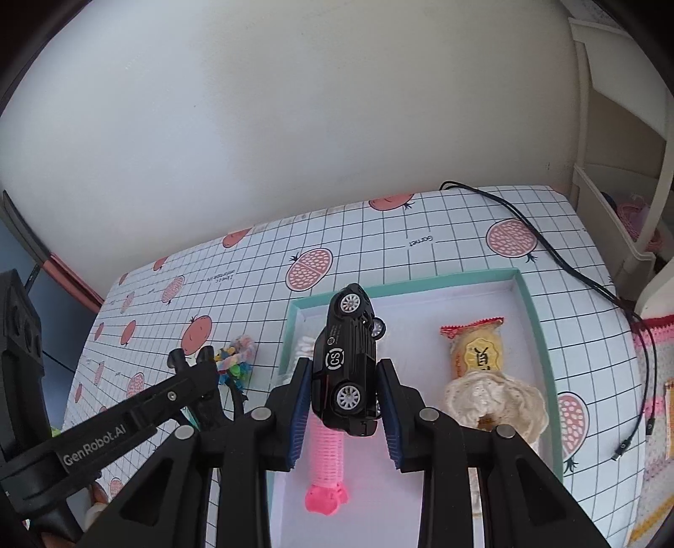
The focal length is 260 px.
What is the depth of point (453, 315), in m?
0.226
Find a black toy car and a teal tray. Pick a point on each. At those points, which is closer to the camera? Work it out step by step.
Black toy car: at (348, 363), depth ≈ 10.6 cm
Teal tray: at (536, 330), depth ≈ 16.9 cm
Comparison: 10.6 < 16.9
Closer to the camera: black toy car
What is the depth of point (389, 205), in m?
0.351
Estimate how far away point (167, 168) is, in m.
0.422
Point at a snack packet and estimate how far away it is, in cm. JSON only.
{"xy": [478, 352], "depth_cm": 17.6}
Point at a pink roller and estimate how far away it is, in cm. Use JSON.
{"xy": [327, 460], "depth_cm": 16.4}
